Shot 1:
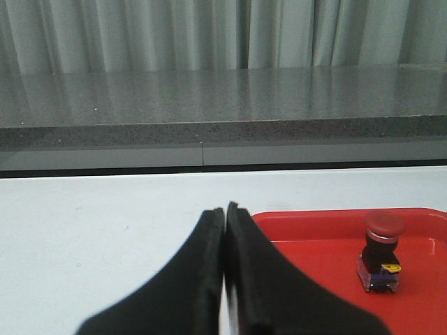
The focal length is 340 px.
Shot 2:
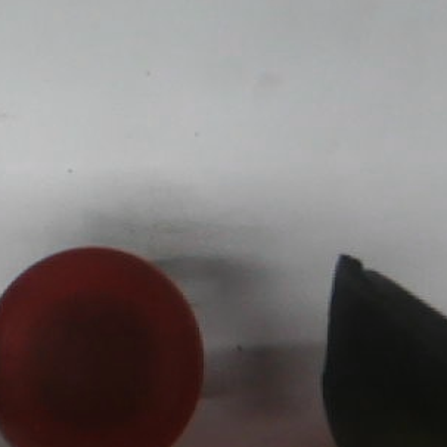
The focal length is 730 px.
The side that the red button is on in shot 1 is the right.
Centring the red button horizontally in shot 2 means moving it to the right.
